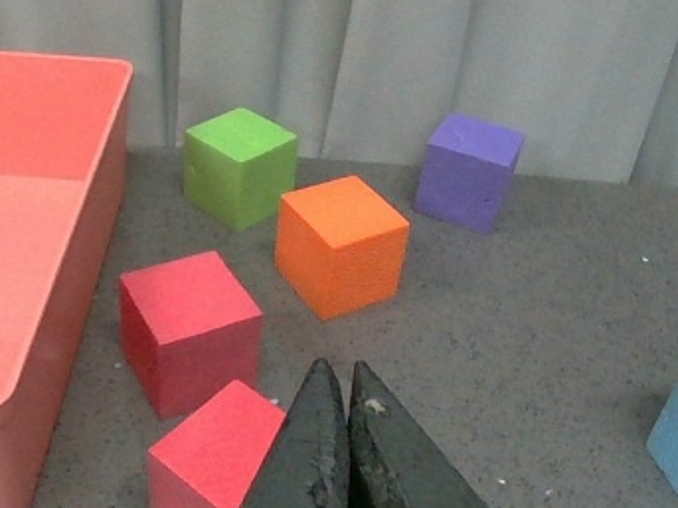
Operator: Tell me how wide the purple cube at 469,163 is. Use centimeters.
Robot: approx. 6.3 centimeters
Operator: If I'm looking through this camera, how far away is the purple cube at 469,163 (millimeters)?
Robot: approx. 577 millimeters
